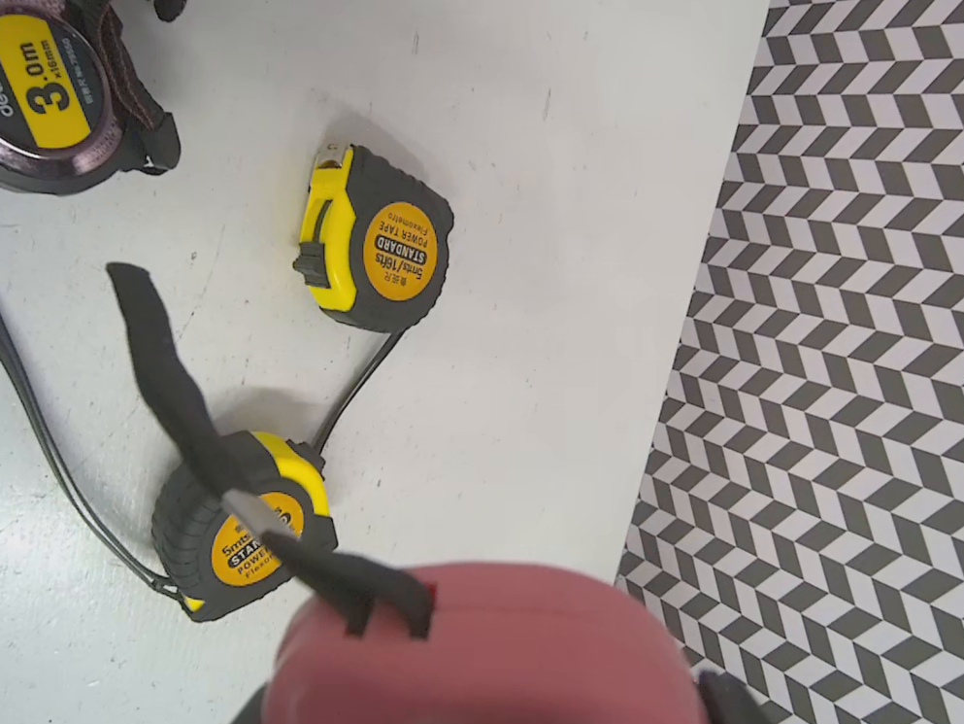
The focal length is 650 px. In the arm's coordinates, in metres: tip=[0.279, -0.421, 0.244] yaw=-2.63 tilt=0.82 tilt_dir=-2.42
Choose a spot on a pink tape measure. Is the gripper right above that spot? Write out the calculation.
Pink tape measure: pixel (488, 714)
Where the gripper would land: (23, 327)
Error right in the picture ≈ -0.014 m, after correcting for the viewing angle (in raw pixels, the point is right of the landing spot)
Error up in the picture ≈ 0.019 m, after correcting for the viewing angle (in raw pixels, the point is below the landing spot)
Picture right, in the arm's axes = (cos(yaw), sin(yaw)) = (cos(-2.63), sin(-2.63)) = (-0.872, -0.490)
Picture up, in the arm's axes = (-sin(yaw), cos(yaw)) = (0.490, -0.872)
Move = error right × picture right + error up × picture up = -0.014 × (-0.872, -0.490) + 0.019 × (0.490, -0.872) = (0.022, -0.010) m
Target = tip + move = (0.279, -0.421) + (0.022, -0.010) = (0.301, -0.431) m
Distance to move = √(0.022² + (-0.010)²) = 0.024 m
Lined up (within 0.02 m)? 0.024 ≥ 0.02, so no
